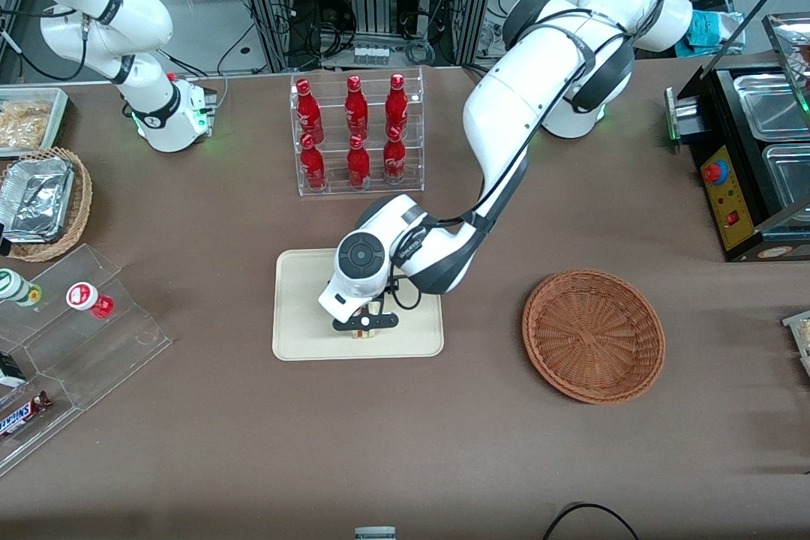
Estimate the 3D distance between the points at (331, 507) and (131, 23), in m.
1.013
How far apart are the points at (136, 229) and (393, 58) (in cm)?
152.6
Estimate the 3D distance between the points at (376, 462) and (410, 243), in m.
0.494
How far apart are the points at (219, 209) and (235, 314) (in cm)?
28.3
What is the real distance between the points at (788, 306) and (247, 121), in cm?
135.6
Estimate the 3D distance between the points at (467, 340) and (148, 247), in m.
0.793
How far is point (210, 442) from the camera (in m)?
1.022
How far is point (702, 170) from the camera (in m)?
1.208
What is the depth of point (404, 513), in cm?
95.6
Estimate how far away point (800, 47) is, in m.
1.007
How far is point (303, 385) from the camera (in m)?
1.059
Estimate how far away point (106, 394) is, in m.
1.070
